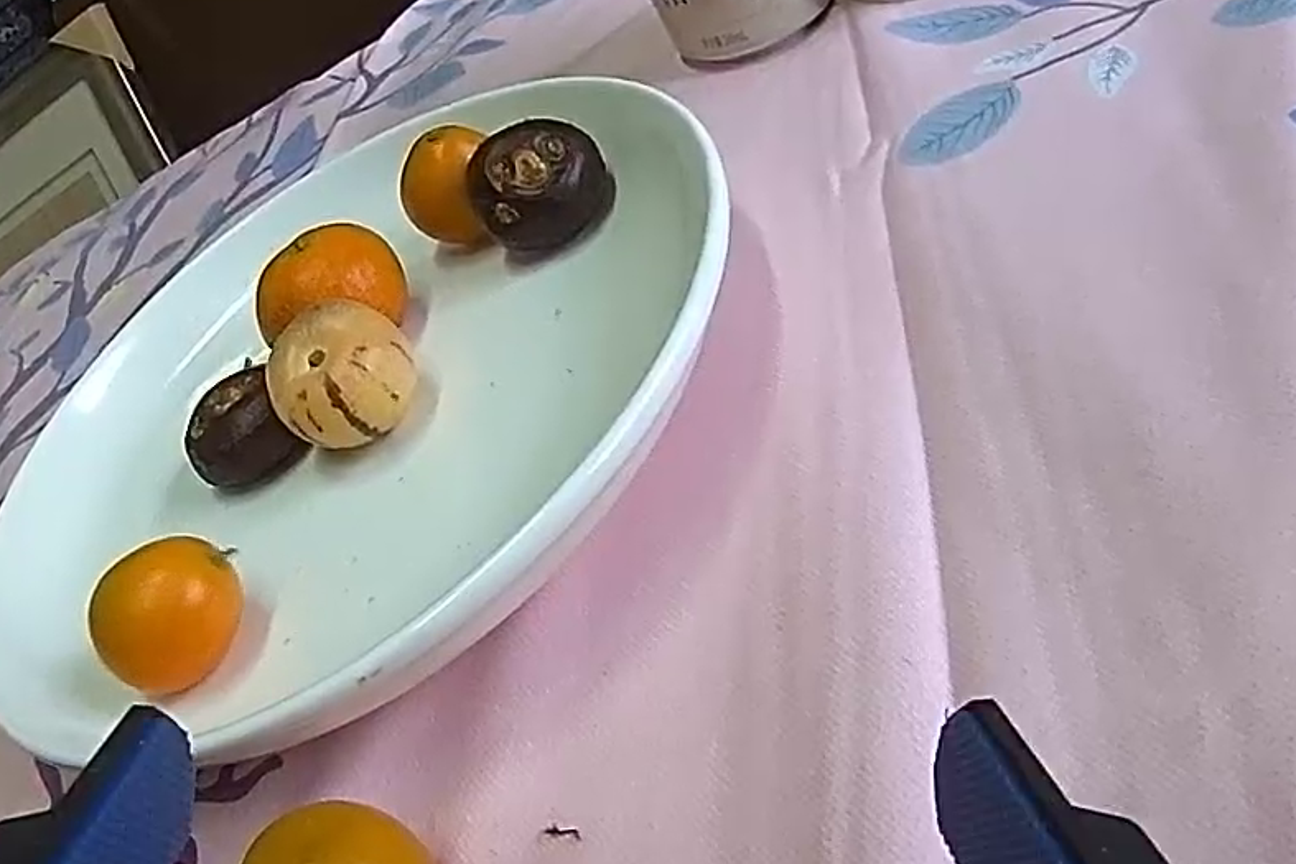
Prompt: If the two objects switched spots, which would shift right in the camera's view, the orange at pixel (163, 613) or the dark fruit at pixel (539, 181)?
A. the dark fruit
B. the orange
Response: B. the orange

Prompt: Suppose the lens faces south horizontally: is the orange at pixel (163, 613) more to the east or west of the image centre?
A. east
B. west
Response: A. east

Prompt: Would the white plate at pixel (374, 562) get closer to the centre if the camera's view shifted right?
A. no
B. yes
Response: A. no

Prompt: Would a gripper entering from the right border of the photo reach the white plate at pixel (374, 562) sooner than one entering from the left border?
A. yes
B. no
Response: B. no

